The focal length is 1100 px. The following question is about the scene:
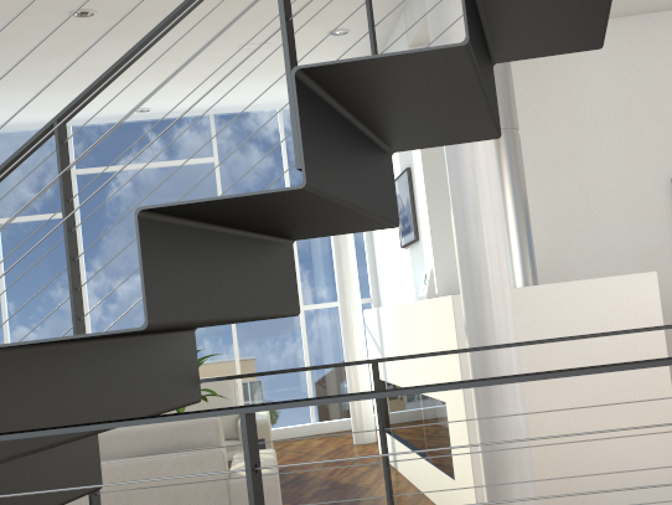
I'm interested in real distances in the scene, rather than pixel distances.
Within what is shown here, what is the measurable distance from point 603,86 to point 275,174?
3.19 meters

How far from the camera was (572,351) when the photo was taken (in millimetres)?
3775

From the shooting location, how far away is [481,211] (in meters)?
3.06

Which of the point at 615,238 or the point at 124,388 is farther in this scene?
the point at 615,238

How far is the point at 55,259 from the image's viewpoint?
8.03 metres

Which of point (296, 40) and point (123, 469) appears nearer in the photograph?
point (123, 469)

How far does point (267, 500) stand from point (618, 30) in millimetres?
3280

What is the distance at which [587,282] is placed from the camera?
380cm

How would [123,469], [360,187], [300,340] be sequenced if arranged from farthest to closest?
[300,340], [123,469], [360,187]

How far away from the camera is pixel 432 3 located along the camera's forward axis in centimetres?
312

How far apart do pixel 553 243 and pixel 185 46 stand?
7.58 ft

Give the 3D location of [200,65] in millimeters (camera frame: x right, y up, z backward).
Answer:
(-804, 1117, -6636)

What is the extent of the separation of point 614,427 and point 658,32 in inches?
103

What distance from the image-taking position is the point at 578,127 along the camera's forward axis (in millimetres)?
5635

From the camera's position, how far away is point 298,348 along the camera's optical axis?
8.14 meters

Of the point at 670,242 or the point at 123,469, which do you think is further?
the point at 670,242

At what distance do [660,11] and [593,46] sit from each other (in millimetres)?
3540

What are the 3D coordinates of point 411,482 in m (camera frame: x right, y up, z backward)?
(0.36, -1.09, -5.24)

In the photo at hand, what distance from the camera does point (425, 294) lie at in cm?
523

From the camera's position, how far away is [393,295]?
7.39 m

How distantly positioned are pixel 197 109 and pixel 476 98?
6223 millimetres

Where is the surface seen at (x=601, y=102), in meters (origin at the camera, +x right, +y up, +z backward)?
(1.38, 0.78, -5.62)

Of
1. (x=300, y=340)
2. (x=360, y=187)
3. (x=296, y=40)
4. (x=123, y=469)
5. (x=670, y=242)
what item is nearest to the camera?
(x=360, y=187)
